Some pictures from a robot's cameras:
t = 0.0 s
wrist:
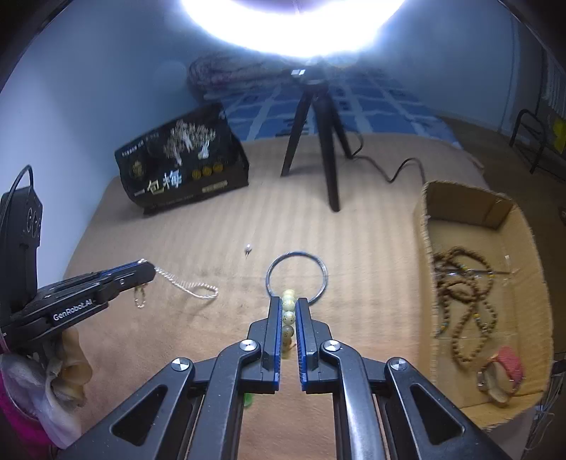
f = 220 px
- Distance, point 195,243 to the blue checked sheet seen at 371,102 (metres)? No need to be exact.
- Around 0.65 metres.
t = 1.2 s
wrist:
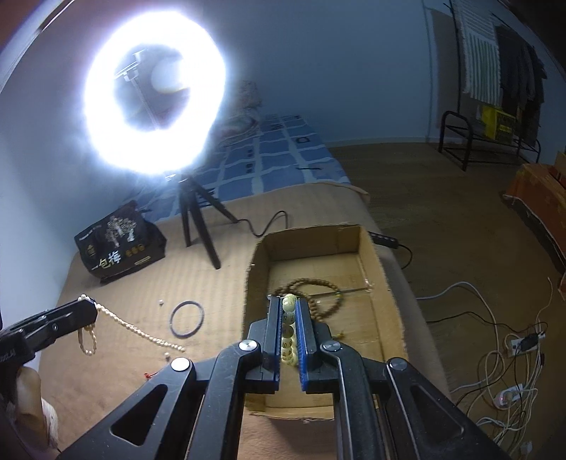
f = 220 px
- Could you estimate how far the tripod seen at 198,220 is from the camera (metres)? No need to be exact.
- Around 0.38 metres.
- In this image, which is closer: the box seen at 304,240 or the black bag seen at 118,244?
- The box.
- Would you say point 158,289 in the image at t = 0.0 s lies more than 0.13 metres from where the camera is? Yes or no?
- Yes.
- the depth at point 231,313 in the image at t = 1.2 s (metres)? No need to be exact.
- Around 0.33 metres.
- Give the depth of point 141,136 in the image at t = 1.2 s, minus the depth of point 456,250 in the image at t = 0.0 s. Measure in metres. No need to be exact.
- 0.07 metres.
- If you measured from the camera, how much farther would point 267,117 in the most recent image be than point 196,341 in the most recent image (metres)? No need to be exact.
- Around 1.06 metres.
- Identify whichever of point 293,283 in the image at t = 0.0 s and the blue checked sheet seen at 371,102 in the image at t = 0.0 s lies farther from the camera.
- The blue checked sheet seen at 371,102 in the image at t = 0.0 s.
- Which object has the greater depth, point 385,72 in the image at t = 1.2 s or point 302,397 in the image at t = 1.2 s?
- Point 385,72 in the image at t = 1.2 s.
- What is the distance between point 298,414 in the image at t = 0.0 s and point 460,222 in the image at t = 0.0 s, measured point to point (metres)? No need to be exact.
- Around 0.31 metres.
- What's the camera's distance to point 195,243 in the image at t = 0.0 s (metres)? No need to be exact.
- Around 0.31 metres.
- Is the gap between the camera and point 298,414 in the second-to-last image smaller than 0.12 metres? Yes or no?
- No.
